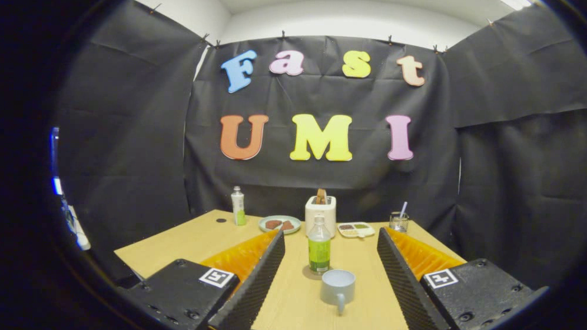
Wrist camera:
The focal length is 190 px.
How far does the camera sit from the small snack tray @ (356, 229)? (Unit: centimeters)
67.9
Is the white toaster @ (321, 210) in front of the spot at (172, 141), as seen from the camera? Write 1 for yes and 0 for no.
1
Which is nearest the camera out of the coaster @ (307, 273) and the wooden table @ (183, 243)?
coaster
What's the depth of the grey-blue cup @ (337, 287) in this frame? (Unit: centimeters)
25.6
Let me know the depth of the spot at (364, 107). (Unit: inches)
36.8
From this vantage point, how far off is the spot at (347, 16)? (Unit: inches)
37.6
